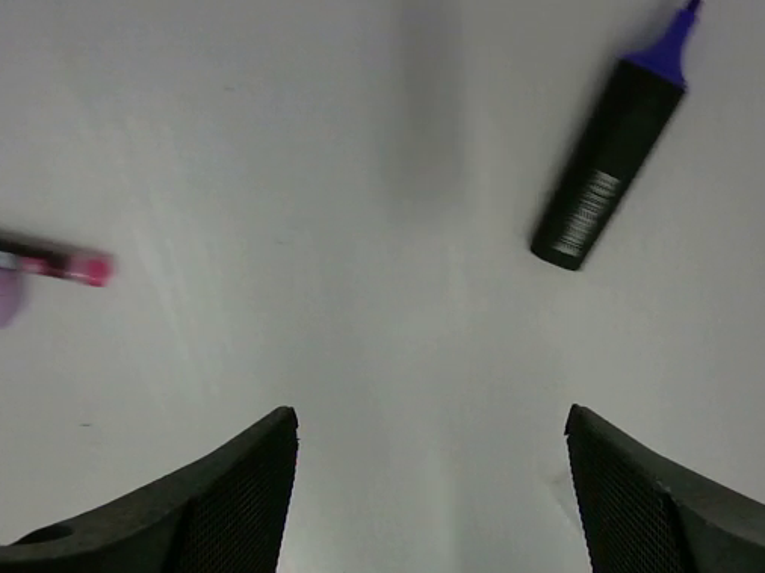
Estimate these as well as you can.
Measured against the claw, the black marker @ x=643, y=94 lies right.
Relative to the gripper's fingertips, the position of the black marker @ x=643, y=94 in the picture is higher.
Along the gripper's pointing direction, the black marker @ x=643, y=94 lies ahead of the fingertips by 10.8 cm.
